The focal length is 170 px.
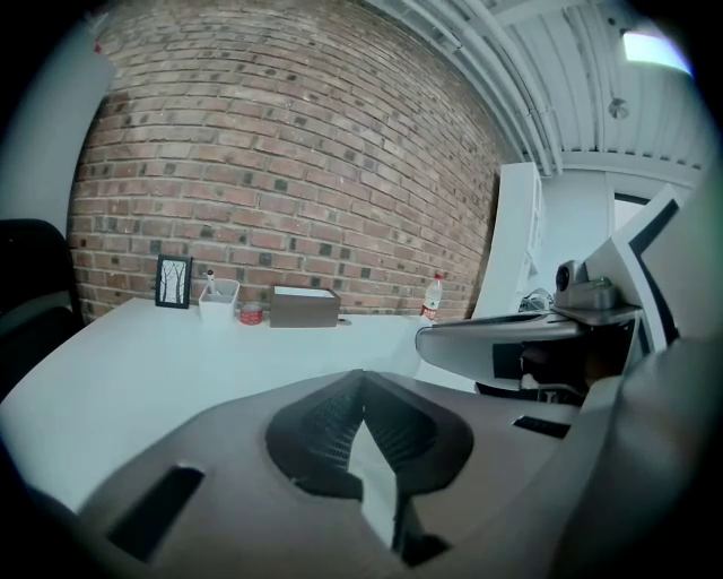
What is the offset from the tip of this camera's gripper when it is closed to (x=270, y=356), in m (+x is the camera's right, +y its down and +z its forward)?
(-0.200, 0.093, 0.209)

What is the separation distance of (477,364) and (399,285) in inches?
27.42

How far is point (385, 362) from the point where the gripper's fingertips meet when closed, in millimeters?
318

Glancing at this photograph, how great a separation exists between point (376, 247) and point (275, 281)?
39.3 centimetres

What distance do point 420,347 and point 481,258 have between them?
1321 millimetres

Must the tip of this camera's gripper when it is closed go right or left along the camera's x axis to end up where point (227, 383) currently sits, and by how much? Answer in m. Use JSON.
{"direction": "left", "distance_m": 0.232}

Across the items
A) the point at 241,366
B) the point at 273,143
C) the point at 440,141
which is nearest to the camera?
the point at 241,366

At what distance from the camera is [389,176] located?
599mm

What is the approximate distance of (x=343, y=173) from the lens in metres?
0.519

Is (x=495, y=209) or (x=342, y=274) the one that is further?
(x=495, y=209)

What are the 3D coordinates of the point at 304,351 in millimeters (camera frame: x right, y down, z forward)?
(-134, 148, 370)

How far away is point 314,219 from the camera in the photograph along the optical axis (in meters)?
0.522

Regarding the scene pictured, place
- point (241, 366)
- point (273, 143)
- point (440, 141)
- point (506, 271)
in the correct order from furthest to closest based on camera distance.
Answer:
point (506, 271) > point (440, 141) > point (273, 143) > point (241, 366)

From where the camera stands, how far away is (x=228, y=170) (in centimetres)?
35.5

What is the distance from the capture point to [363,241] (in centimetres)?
62.5

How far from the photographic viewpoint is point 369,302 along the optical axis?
0.713m

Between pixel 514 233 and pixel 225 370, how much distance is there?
4.913ft

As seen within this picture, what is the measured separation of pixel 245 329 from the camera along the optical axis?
380mm

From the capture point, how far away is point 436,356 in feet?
0.352

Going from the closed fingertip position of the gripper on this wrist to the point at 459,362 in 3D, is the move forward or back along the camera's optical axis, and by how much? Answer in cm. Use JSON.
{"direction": "back", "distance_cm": 1.8}

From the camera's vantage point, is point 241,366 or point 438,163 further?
point 438,163

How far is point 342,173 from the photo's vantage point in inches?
20.39

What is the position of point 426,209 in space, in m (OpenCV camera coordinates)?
(0.300, -0.363, 0.729)

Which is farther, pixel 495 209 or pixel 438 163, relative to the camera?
pixel 495 209

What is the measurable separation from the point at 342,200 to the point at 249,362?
0.540m

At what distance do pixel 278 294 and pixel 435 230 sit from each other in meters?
0.756

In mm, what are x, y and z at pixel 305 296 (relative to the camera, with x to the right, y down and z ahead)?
(-156, 26, 456)
